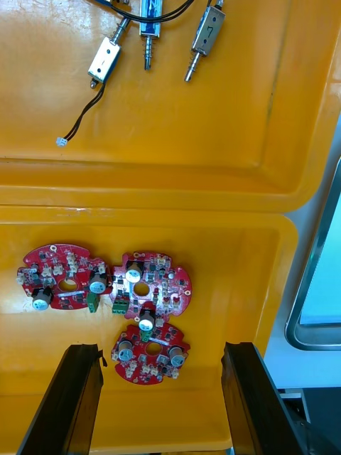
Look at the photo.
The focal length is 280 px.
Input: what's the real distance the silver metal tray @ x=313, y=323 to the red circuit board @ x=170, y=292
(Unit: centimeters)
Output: 20
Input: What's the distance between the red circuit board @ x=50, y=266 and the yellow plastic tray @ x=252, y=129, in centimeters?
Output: 23
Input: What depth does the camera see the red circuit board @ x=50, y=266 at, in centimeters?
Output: 28
